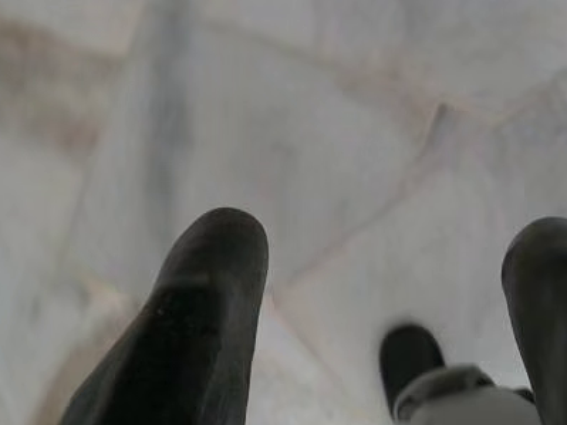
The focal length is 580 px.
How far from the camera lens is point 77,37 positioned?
679 mm

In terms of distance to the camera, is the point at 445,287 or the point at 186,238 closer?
the point at 186,238

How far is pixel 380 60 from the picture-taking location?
0.628 metres

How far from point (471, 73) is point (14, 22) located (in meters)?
0.520

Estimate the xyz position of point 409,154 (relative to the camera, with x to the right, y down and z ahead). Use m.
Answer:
(0.140, -0.064, 0.621)

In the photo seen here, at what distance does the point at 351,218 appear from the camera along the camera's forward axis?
0.630 meters

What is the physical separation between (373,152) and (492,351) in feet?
0.843

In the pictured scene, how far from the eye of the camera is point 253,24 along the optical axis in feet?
2.132

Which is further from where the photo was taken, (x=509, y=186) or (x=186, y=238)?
(x=509, y=186)

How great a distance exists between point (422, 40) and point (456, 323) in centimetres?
31.5

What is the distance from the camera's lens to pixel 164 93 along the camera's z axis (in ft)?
2.179

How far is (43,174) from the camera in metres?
0.685

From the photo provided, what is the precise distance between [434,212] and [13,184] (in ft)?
1.575

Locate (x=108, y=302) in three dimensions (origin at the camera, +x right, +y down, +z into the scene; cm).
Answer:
(-19.8, 10.3, 67.4)

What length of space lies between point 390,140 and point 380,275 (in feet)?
0.491

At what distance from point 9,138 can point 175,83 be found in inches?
8.00

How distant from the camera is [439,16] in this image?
0.620m

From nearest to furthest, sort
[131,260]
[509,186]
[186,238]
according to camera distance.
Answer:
[186,238]
[509,186]
[131,260]

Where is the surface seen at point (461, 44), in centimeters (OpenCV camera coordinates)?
(19.6, -18.5, 61.6)

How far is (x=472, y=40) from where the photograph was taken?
24.16 inches

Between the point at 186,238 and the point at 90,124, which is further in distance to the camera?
the point at 90,124

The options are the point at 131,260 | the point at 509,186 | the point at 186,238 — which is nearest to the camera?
the point at 186,238

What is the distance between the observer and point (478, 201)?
2.002 ft
